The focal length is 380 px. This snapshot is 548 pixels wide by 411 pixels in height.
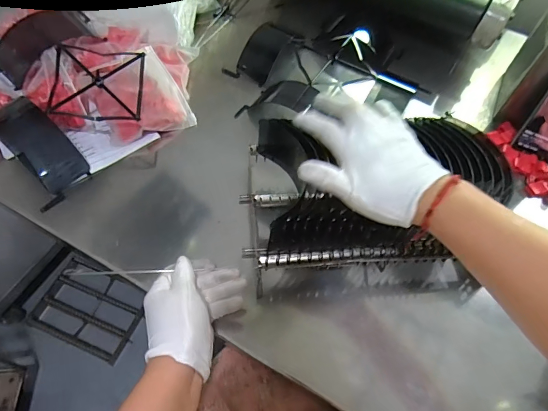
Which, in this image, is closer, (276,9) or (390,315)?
(276,9)

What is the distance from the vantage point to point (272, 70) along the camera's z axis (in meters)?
0.68

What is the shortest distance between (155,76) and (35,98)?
0.17 meters

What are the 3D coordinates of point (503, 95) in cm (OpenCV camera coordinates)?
(42.0, -20.2, 68.9)

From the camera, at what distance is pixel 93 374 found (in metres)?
1.17

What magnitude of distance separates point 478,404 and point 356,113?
901 mm

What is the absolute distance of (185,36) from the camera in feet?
2.28

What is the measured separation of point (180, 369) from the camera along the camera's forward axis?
0.34 meters

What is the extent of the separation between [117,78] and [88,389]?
1003mm

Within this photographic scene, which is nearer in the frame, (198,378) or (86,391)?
(198,378)

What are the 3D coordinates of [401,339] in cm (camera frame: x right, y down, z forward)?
(35.7, 37.5, 105.4)

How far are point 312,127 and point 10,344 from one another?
4.116 feet

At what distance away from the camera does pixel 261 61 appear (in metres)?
0.68

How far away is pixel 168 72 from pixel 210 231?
52.3 centimetres

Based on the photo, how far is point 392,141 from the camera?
1.221 feet

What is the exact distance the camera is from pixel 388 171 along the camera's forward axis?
34.5cm

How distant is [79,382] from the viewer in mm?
1149

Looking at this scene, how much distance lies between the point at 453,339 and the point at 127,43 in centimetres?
100.3

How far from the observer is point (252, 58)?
68.0 cm

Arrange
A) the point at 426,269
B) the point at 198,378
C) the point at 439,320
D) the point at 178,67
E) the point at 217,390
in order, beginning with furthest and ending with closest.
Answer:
1. the point at 439,320
2. the point at 178,67
3. the point at 426,269
4. the point at 217,390
5. the point at 198,378

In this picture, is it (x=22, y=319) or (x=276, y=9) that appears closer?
(x=276, y=9)

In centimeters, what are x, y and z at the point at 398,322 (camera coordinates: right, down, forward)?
(35.1, 33.0, 106.4)

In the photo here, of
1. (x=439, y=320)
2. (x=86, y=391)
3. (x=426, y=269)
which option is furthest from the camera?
(x=86, y=391)
